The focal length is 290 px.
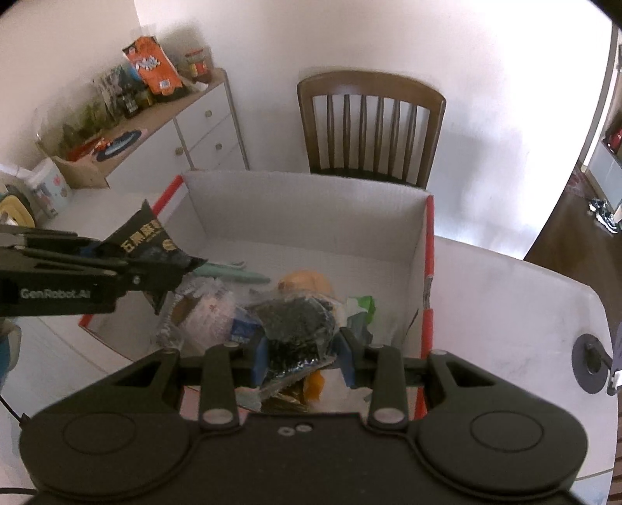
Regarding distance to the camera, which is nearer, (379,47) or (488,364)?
(488,364)

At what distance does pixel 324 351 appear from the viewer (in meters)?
0.137

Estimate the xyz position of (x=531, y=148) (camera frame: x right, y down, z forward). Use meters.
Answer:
(0.764, -0.397, 0.693)

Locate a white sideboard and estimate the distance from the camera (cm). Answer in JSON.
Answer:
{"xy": [182, 131], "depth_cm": 74.5}

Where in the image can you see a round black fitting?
(590, 359)

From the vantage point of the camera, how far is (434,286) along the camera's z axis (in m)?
0.311

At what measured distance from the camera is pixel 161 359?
0.259ft

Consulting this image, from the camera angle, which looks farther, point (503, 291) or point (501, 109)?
point (501, 109)

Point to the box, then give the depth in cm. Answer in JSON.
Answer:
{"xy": [311, 209], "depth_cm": 30.5}

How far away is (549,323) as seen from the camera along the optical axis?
25.8 cm

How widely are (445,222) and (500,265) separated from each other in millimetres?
874

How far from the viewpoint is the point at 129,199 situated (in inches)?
18.99

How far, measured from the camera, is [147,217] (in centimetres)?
17.7

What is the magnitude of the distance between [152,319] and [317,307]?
0.774ft

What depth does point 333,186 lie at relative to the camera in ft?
0.895

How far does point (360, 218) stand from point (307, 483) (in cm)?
27.7

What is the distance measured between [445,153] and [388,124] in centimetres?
23.0

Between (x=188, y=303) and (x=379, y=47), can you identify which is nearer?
(x=188, y=303)

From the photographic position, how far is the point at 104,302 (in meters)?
0.111

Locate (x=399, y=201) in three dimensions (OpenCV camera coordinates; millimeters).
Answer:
(90, -61, 262)
